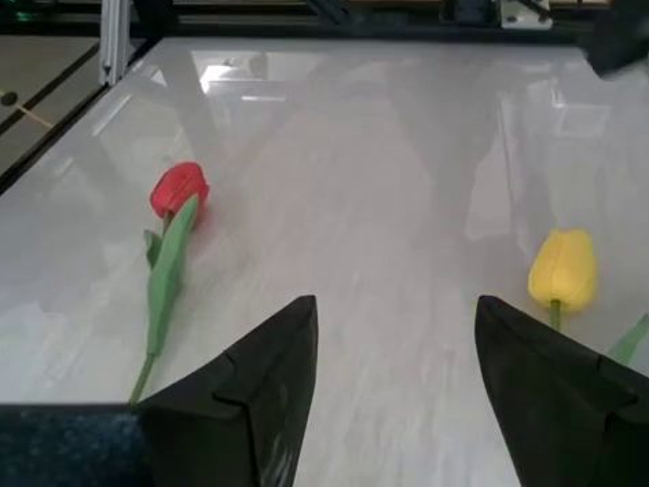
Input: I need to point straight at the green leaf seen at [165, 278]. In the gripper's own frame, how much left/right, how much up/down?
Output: Left 126 millimeters / down 60 millimeters.
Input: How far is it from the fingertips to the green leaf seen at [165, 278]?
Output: About 202 millimeters.
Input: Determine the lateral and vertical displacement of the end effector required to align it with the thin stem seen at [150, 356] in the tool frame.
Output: Left 126 millimeters / down 92 millimeters.
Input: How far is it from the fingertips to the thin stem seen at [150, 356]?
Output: About 193 millimeters.
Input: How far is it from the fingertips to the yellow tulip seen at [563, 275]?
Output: About 160 millimeters.
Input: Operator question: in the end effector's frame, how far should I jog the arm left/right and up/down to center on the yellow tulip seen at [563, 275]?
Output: Right 99 millimeters / down 44 millimeters.
